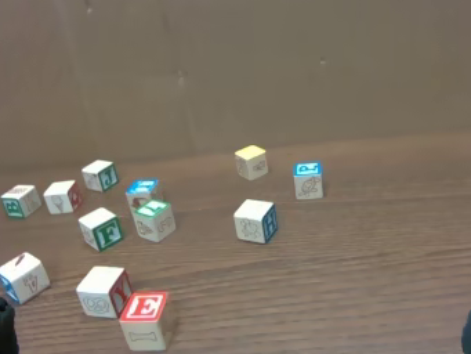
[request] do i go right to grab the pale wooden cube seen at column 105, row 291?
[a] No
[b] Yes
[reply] [a]
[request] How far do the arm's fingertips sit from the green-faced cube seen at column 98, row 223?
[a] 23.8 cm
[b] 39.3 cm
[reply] [b]
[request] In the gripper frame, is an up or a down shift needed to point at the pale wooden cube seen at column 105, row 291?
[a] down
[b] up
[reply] [a]
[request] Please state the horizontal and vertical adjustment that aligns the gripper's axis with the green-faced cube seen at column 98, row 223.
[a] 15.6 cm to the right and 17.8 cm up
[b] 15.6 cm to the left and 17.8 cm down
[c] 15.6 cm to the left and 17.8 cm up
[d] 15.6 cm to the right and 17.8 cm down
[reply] [b]
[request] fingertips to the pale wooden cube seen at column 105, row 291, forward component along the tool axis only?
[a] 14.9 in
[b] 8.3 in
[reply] [b]
